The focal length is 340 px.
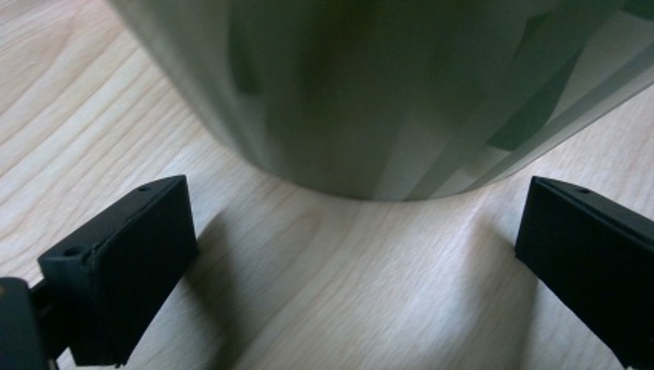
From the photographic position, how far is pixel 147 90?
12.0 centimetres

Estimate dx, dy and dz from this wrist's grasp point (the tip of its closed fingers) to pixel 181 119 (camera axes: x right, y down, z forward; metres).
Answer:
(-0.060, -0.030, 0.001)

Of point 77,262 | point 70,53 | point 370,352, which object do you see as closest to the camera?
point 77,262

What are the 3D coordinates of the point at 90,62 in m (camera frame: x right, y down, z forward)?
(-0.090, -0.047, 0.125)

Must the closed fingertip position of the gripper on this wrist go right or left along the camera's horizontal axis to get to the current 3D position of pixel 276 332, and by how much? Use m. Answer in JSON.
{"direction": "left", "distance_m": 0.023}

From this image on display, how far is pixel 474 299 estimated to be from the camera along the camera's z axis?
0.09m

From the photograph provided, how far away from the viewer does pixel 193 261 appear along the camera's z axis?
0.09 metres

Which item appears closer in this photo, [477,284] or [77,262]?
[77,262]

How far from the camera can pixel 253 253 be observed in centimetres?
9.5

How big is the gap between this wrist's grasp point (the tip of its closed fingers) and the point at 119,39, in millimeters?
113

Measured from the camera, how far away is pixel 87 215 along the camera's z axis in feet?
0.33

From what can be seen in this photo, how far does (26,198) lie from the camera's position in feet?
0.34

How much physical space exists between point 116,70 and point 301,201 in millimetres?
88

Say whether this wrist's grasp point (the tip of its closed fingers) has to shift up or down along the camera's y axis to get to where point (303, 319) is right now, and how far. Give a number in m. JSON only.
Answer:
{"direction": "down", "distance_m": 0.028}

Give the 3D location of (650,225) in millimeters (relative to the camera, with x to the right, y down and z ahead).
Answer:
(59, 7, 61)

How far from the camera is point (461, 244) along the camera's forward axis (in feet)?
0.31

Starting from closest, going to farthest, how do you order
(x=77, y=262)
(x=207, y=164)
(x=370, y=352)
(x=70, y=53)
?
(x=77, y=262)
(x=370, y=352)
(x=207, y=164)
(x=70, y=53)

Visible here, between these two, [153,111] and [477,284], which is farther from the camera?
[153,111]

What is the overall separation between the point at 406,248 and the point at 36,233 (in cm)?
10.9

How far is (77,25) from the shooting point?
13.4cm

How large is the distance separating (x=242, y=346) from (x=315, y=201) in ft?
0.14

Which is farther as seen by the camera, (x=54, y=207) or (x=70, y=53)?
(x=70, y=53)

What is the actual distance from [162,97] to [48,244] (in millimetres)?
58

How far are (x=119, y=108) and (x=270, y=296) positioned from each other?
8.5cm

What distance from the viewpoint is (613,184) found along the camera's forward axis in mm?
102

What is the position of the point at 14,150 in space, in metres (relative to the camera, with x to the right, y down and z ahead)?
(-0.104, -0.012, 0.110)

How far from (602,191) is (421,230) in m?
0.06
